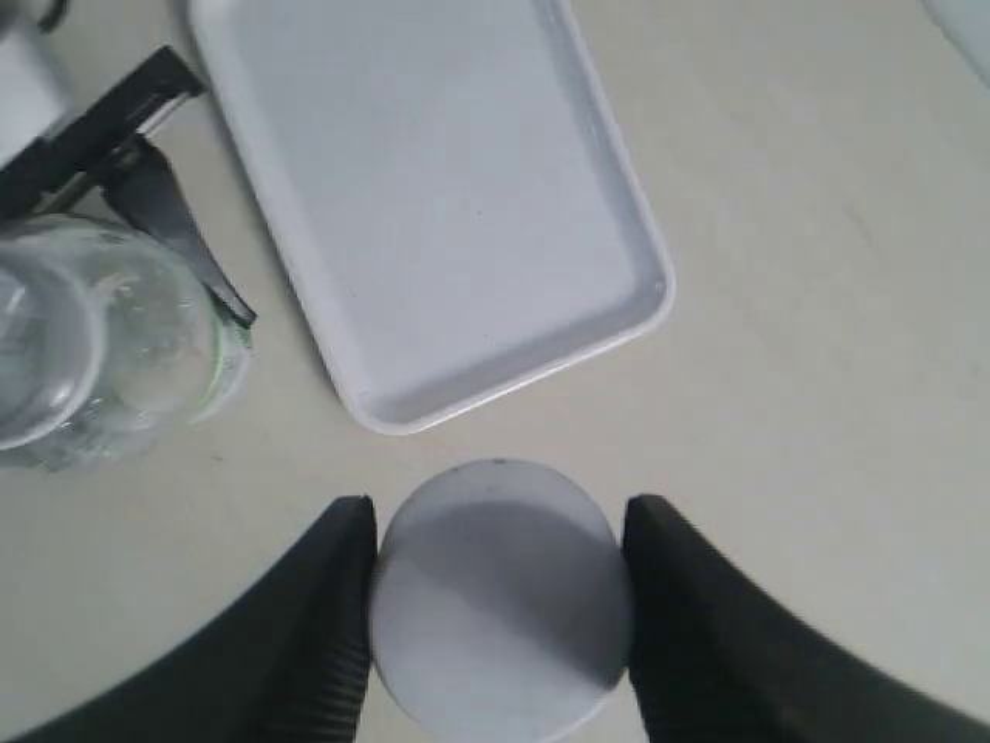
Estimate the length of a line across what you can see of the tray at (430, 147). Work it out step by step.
Physical size ≈ 19.4 cm
Edge pixels: (271, 229), (603, 98)
Apparent size = √((603 − 271)² + (229 − 98)²) = 357 px
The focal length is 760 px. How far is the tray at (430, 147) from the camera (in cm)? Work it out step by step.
Depth = focal length × physical size / apparent size = 760 × 19.4 / 357 = 41.3 cm
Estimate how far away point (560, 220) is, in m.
0.418
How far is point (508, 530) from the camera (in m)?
0.102
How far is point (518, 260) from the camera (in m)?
0.411
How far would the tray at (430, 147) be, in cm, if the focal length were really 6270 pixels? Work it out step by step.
Depth = focal length × physical size / apparent size = 6270 × 19.4 / 357 = 340.7 cm
